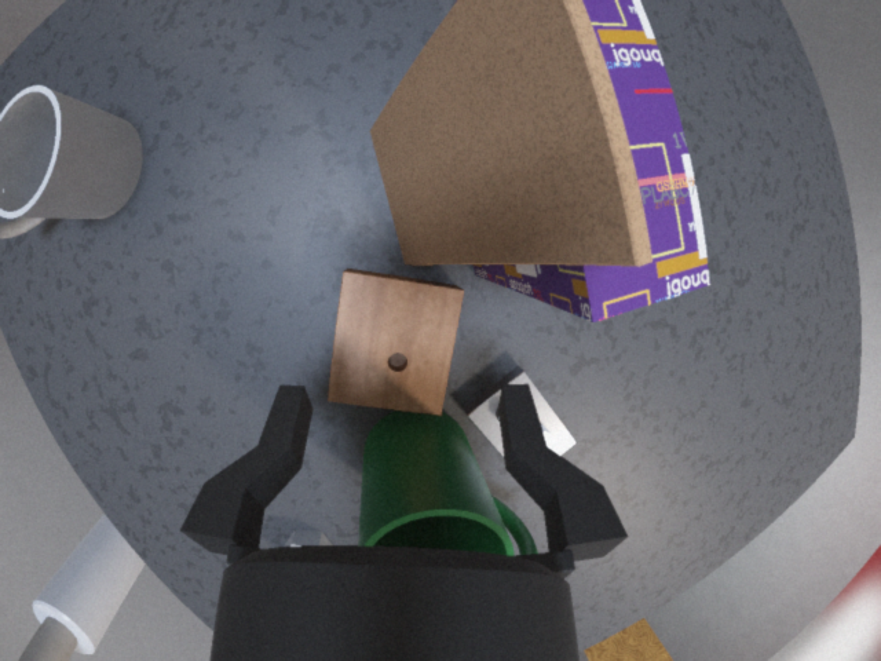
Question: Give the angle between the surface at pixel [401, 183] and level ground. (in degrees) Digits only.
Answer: 77

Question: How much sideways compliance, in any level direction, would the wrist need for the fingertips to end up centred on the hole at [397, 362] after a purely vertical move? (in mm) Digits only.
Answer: 11

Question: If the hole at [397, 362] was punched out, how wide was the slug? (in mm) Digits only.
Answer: 10

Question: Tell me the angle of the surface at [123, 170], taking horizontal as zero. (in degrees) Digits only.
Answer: 90

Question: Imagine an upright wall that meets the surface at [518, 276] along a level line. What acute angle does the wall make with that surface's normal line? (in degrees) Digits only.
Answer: 90

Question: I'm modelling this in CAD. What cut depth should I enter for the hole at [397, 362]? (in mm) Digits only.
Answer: 10

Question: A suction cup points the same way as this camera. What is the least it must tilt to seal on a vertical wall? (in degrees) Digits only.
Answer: 76

